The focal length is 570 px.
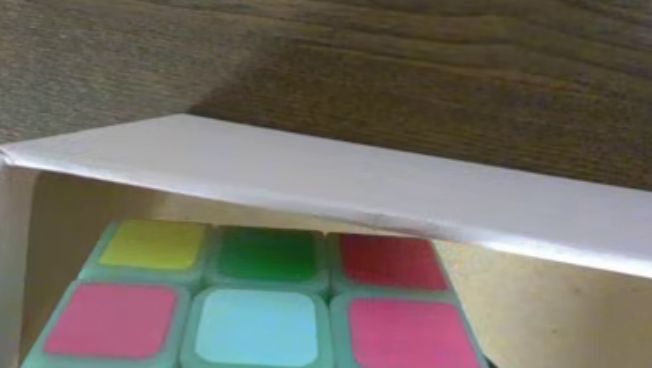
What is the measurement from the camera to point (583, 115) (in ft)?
0.576

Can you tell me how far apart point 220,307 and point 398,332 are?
0.026m

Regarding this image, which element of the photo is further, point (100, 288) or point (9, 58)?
point (9, 58)

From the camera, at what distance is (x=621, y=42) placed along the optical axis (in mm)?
172

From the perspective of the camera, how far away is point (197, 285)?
0.092 meters

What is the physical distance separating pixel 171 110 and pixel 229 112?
0.019 m

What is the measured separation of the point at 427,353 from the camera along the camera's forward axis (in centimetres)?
8.1

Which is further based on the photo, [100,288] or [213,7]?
[213,7]

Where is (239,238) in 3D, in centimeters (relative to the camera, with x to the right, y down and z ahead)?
(-1.6, 1.0, 10.3)

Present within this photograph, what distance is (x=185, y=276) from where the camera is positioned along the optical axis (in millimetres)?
91

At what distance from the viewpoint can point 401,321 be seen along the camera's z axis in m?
0.086

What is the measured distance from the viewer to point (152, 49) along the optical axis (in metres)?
0.176

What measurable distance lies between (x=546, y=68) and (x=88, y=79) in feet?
0.466

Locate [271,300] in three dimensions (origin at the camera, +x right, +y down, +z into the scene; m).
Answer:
(-0.009, 0.018, 0.088)

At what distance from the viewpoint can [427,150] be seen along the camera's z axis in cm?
17.9

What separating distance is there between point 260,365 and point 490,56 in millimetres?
128

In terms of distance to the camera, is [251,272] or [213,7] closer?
[251,272]

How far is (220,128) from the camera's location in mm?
159

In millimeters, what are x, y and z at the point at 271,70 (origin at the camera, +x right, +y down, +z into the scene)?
(-18, -36, 176)
